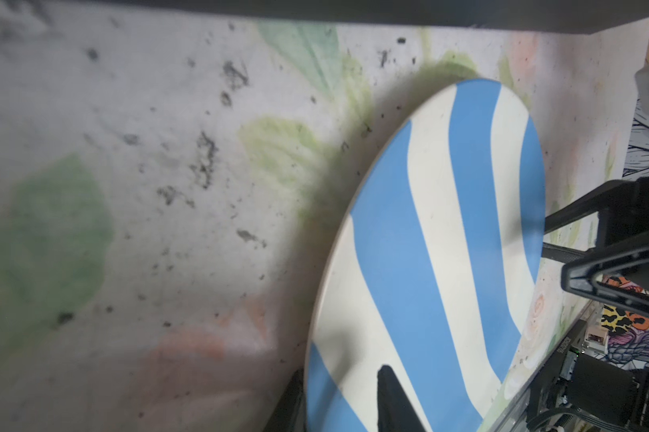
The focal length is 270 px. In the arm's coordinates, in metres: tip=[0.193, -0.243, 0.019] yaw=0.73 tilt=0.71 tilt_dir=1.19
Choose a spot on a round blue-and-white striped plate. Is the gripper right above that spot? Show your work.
Round blue-and-white striped plate: pixel (435, 256)
Where the gripper would land: (340, 384)
Offset right in the picture ~ 0.054 m
Offset up in the picture ~ 0.035 m
Picture right, in the arm's axes = (cos(yaw), sin(yaw)) = (cos(0.73), sin(0.73)) = (0.745, 0.667)
Picture up, in the arm's axes = (-sin(yaw), cos(yaw)) = (-0.667, 0.745)
Move = offset right * picture right + offset up * picture up = 0.054 * (0.745, 0.667) + 0.035 * (-0.667, 0.745) = (0.017, 0.062) m
Target = tip + move = (0.193, -0.243) + (0.017, 0.062) = (0.210, -0.181) m
Length of the move = sqrt(0.017**2 + 0.062**2) = 0.064 m
Lined up (within 0.02 m)? 0.064 >= 0.02, so no
